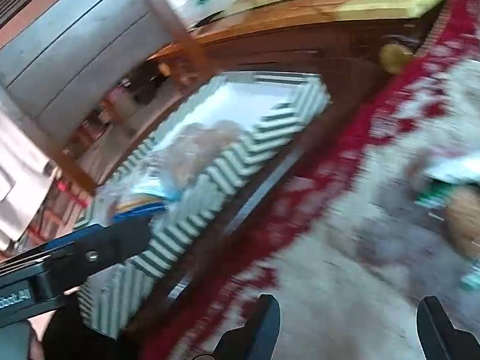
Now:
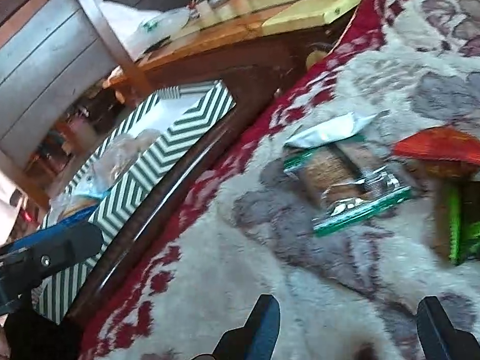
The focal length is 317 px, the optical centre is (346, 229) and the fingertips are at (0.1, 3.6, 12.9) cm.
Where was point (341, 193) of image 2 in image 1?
out of view
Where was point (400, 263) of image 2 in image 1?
out of view
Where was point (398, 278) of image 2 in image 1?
out of view
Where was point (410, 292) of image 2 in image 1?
out of view
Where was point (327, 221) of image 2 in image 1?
[474, 273]
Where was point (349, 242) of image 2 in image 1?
out of view
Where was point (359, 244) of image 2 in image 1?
out of view
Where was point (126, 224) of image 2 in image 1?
[202, 232]
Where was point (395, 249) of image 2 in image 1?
out of view
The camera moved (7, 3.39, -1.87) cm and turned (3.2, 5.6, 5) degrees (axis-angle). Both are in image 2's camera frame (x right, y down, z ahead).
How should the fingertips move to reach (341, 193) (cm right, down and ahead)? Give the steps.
Match in image 1: out of view, so can't triangulate
Depth by eye ≈ 19.0 cm
Right of the camera = (x - centre x) · depth / focal length = (341 - 346) · 19.0 / 317 = -0.3 cm
Down from the camera = (y - centre y) · depth / focal length = (193 - 229) · 19.0 / 317 = -2.2 cm
From the fingertips = (right, down, depth) - fingertips = (-0.3, -2.2, 19.0) - (0.1, 3.6, 12.9) = (-0.4, -5.8, 6.1) cm
Is that point where the fingertips would close? no
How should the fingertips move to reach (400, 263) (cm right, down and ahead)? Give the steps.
Match in image 1: out of view, so can't triangulate
Depth by eye ≈ 16.7 cm
Right of the camera = (x - centre x) · depth / focal length = (400 - 346) · 16.7 / 317 = 2.8 cm
Down from the camera = (y - centre y) · depth / focal length = (263 - 229) · 16.7 / 317 = 1.8 cm
From the fingertips = (right, down, depth) - fingertips = (2.8, 1.8, 16.7) - (0.1, 3.6, 12.9) = (2.7, -1.8, 3.8) cm
Is that point where the fingertips would close? no
